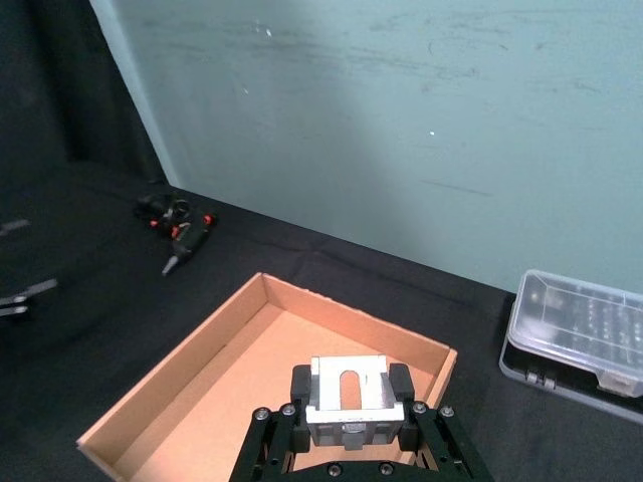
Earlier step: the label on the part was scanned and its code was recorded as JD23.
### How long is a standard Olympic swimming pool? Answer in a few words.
50 metres

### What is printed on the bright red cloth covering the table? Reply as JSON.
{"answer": "The cloth covering the table is black, not bright red, and no print is visible on it."}

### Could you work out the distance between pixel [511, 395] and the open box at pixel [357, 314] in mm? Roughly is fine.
140

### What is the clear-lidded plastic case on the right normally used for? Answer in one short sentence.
It is normally used for storing and organising small parts.

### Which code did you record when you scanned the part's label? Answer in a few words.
JD23

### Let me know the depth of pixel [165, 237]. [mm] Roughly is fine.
524

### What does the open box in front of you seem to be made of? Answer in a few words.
Brown cardboard

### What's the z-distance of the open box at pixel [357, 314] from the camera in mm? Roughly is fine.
350

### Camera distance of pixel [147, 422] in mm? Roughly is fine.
314

